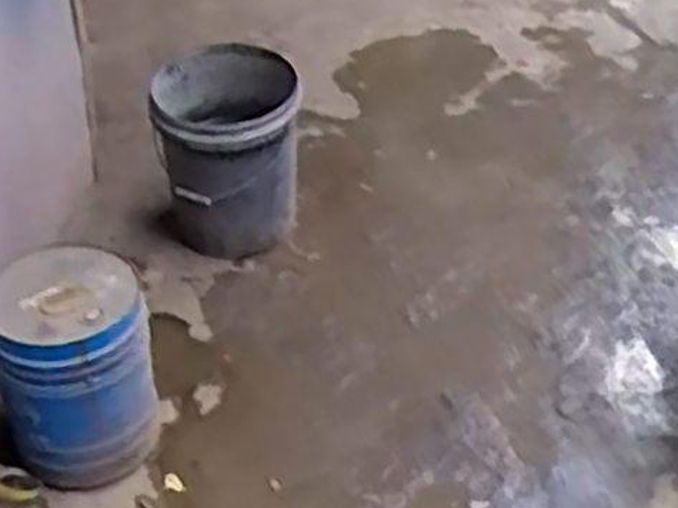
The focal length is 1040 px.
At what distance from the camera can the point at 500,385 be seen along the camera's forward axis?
2071 millimetres

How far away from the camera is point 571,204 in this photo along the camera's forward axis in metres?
2.452

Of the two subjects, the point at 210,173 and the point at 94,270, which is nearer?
the point at 94,270

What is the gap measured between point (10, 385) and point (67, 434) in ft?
0.463

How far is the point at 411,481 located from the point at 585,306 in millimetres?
601

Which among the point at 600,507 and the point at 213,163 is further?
the point at 213,163

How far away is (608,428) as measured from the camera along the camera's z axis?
201.6 cm

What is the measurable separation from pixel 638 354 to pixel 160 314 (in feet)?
3.207

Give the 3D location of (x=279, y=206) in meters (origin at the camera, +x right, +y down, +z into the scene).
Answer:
(-0.125, -0.100, 2.160)

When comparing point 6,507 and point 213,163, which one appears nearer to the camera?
point 6,507

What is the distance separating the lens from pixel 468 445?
6.482 feet

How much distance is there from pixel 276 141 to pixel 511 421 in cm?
71.6

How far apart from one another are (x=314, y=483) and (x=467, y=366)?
0.397 m

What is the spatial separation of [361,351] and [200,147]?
0.525 m

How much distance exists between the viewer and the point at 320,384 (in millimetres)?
2070

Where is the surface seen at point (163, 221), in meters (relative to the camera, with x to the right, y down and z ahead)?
(-0.388, -0.071, 2.288)

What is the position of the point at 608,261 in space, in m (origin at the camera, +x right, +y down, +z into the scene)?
(0.606, 0.018, 2.339)

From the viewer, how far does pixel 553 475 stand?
6.208ft

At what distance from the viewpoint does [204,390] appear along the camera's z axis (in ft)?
6.601

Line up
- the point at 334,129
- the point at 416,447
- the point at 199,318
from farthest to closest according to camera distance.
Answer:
the point at 334,129 → the point at 199,318 → the point at 416,447

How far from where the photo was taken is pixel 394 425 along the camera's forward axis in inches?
78.26

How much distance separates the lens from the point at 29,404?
67.98 inches

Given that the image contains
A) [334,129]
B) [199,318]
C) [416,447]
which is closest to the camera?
[416,447]
